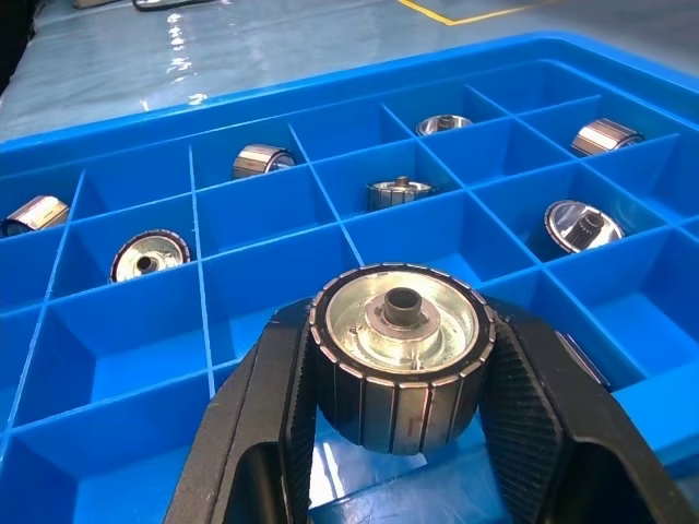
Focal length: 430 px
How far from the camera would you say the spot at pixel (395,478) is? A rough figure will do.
About 9 cm
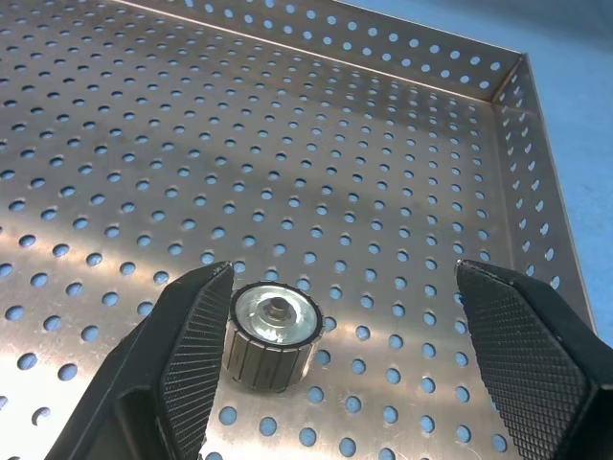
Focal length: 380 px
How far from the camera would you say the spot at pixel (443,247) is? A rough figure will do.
About 21 cm
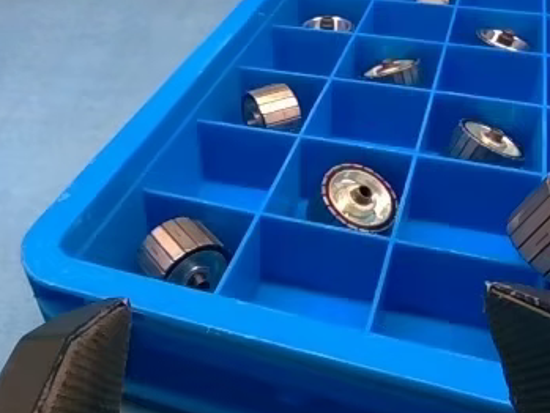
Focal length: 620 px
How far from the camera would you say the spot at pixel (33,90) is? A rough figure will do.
About 39 cm
